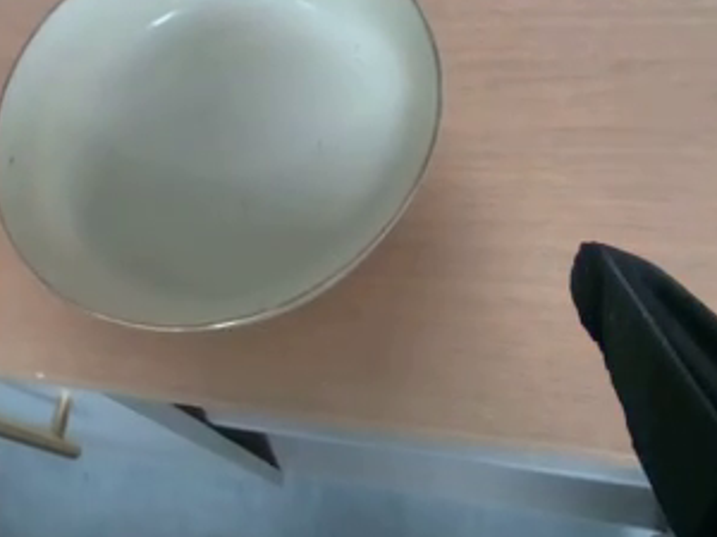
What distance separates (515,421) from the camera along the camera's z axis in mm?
222

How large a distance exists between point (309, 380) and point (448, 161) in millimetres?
83

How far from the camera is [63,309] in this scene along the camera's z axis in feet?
0.794

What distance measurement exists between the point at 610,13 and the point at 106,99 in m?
0.173

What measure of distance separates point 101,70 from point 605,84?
166mm

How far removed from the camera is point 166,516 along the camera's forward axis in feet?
3.218

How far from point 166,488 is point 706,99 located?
2.893 feet

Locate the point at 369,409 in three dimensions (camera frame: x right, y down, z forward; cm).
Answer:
(0.3, 4.0, 22.5)

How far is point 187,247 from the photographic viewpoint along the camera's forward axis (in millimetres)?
247

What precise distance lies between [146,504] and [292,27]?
0.858 metres

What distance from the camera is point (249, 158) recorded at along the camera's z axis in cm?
26.0

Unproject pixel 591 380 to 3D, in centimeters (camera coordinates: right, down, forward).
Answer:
(6.2, 3.0, 22.4)

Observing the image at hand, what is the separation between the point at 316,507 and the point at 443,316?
2.593ft

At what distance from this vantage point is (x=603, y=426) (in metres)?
0.220

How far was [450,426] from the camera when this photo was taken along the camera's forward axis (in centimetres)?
22.2

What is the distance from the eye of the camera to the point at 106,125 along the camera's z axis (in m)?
0.270

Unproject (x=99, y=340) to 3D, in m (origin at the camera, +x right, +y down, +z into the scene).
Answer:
(-0.081, 0.022, 0.237)

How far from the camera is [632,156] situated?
0.826ft
